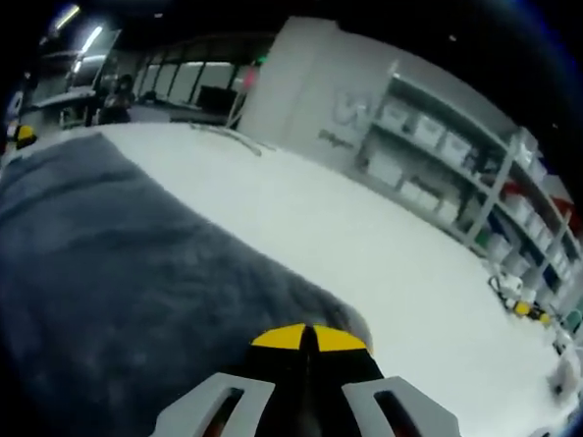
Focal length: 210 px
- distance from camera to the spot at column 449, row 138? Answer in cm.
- 145.0 cm
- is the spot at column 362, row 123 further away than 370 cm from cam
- Nope
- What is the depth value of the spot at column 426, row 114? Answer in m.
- 1.905 m
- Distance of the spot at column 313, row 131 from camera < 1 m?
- Nope
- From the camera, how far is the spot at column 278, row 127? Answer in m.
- 2.565 m
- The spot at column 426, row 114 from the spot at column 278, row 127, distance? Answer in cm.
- 190.3 cm
